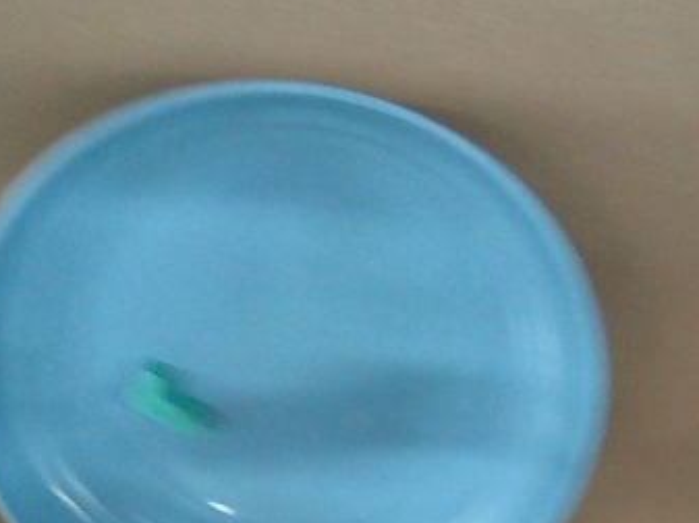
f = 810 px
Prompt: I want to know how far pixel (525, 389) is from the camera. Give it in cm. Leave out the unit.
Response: 26.0

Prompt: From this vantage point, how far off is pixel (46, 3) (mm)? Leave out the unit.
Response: 234

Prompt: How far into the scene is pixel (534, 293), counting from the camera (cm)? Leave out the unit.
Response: 24.7

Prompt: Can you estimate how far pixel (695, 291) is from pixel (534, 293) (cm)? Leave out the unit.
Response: 5.9

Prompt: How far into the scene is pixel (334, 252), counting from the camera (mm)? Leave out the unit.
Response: 251

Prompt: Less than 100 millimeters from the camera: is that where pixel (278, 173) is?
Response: Nope.

